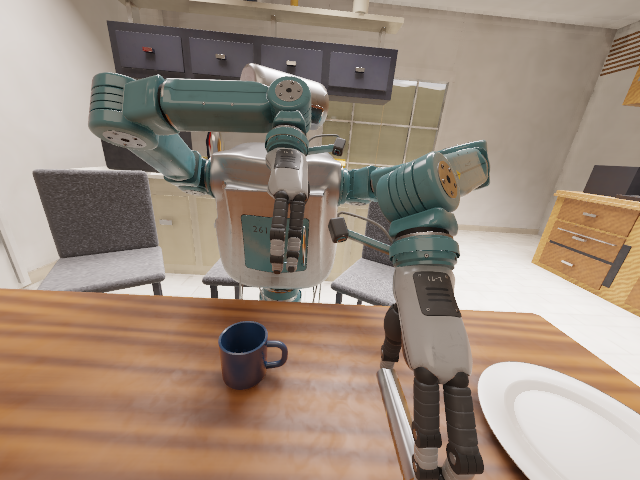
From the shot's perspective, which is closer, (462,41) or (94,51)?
(94,51)

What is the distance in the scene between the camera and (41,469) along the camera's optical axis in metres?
0.288

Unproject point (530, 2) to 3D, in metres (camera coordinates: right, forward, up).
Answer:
(2.668, 3.046, 3.010)

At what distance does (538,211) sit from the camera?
4.361 m

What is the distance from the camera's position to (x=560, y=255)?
274.6 centimetres

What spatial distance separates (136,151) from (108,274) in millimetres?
1064

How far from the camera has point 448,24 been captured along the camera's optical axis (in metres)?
3.388

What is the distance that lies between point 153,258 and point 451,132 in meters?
4.361

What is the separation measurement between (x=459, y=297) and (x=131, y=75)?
3561 mm

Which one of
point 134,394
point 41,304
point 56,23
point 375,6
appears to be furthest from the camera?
point 375,6

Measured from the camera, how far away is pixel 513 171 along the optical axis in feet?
13.471

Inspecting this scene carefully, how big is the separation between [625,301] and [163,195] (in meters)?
4.135

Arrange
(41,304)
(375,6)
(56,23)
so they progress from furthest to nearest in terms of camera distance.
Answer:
(375,6) → (56,23) → (41,304)

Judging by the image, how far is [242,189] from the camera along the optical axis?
0.650 meters

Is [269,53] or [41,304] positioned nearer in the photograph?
[41,304]

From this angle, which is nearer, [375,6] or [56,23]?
[56,23]

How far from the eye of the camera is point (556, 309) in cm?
210.1

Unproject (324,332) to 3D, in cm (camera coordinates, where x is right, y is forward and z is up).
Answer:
(1.0, 54.4, -20.9)

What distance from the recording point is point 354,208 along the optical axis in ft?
6.692

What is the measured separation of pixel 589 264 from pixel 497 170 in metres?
2.190

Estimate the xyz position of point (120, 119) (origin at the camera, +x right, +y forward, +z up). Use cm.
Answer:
(-30.3, 36.5, 18.3)

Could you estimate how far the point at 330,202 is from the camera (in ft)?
2.319

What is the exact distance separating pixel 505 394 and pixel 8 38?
10.647ft
